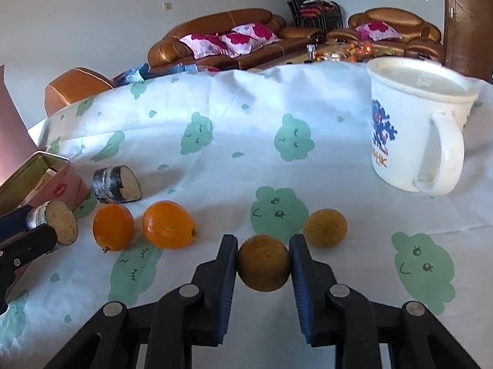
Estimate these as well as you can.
How far is the small round brown fruit at (x=264, y=264) to the white printed mug at (x=419, y=128)?
a. 6.9cm
b. 14.3cm
b
Tell me how wide the similar brown fruit at (x=325, y=228) is.
a. 1.8cm
b. 3.0cm
b
Say the depth of the similar brown fruit at (x=325, y=228).
a. 15.9cm
b. 7.8cm
a
Estimate the camera's range to the small round brown fruit at (x=264, y=264).
a. 5.3cm
b. 10.2cm
b
Give me the range from the camera to the white printed mug.
a. 8.5cm
b. 15.4cm
c. 4.7cm
b
